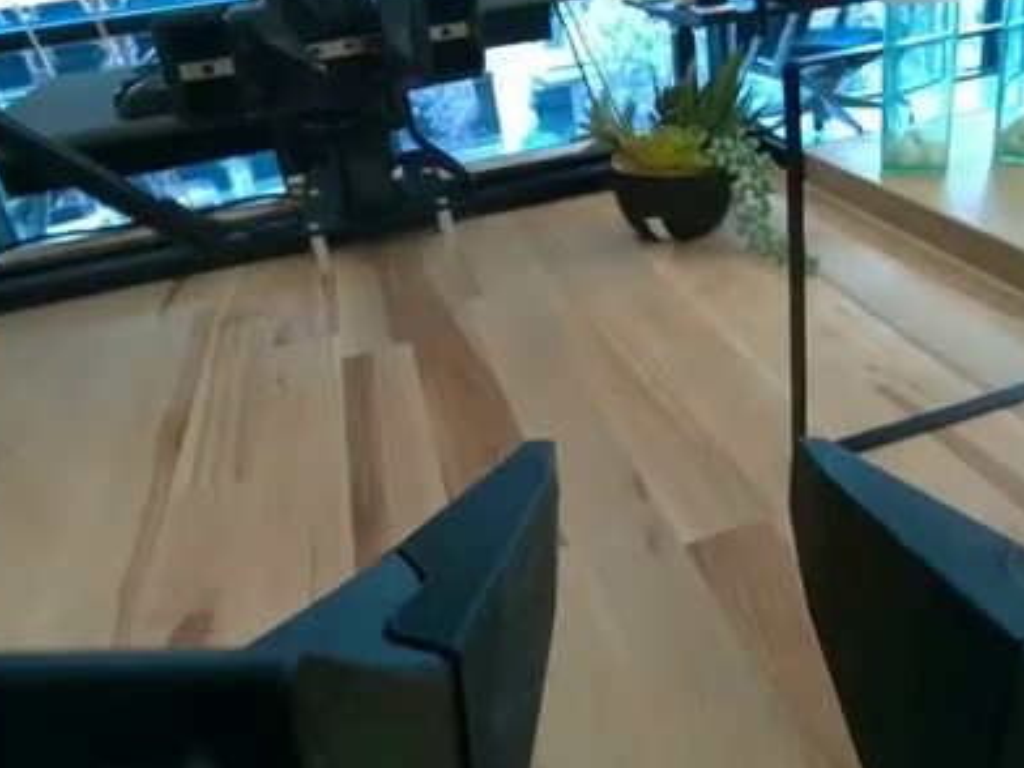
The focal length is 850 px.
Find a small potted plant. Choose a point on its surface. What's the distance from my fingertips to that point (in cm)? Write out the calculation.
Where the fingertips would meet: pixel (689, 473), depth ≈ 10.9 cm
Small potted plant: pixel (690, 165), depth ≈ 61.8 cm
Ahead = object depth − fingertip depth = 61.8 − 10.9 = 50.9 cm
Right of the fingertips ≈ 5.0 cm
Down from the fingertips ≈ -13.7 cm
Straight-line distance = √(ahead² + right² + down²) = √(50.9² + 5.0² + (-13.7)²) = 52.9 cm
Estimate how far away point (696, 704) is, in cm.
28.6
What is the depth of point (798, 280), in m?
0.351
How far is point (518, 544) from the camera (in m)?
0.077
